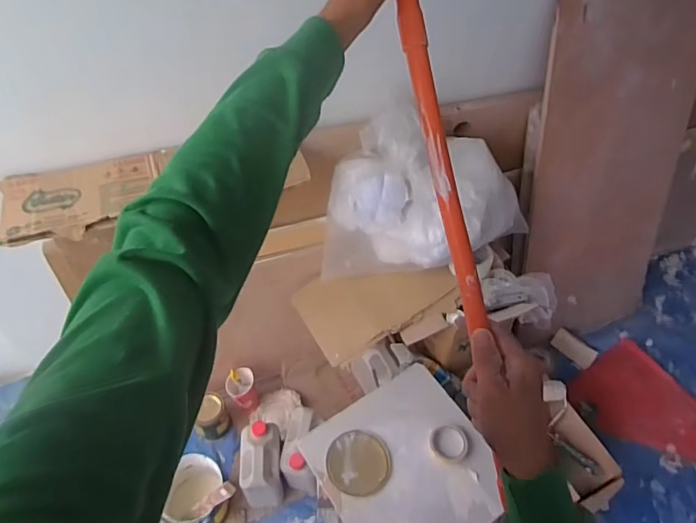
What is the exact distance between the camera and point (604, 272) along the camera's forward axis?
6.021 ft

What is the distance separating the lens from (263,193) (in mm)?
395

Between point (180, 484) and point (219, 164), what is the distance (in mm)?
1357

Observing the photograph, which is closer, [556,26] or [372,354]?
[556,26]

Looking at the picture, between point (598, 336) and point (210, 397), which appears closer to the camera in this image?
point (210, 397)

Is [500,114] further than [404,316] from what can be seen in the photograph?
Yes

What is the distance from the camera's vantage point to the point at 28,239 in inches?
41.24

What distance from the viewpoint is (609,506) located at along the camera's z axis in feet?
5.13

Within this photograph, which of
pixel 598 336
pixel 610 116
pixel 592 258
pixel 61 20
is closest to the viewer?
pixel 61 20

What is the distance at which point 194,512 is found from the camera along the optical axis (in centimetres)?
135.1

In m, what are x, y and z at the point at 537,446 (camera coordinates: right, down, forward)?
(0.161, 0.157, 0.429)

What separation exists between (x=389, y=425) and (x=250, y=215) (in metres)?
1.03

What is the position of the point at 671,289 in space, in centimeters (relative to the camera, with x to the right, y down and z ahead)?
(137.9, 12.1, 215.3)

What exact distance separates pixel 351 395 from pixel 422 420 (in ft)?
1.70

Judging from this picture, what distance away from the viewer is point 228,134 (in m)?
0.38

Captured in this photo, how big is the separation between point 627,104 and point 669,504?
4.134 ft

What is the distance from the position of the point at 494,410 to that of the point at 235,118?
32.2cm

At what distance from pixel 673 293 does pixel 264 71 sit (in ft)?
7.48

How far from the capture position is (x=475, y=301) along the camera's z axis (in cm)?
47.1

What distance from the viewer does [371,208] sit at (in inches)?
50.15

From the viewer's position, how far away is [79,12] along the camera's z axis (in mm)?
1156

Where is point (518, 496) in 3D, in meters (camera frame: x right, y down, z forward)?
(0.143, 0.197, 0.424)

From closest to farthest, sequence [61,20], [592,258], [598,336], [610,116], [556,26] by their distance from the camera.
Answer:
[61,20]
[556,26]
[610,116]
[592,258]
[598,336]
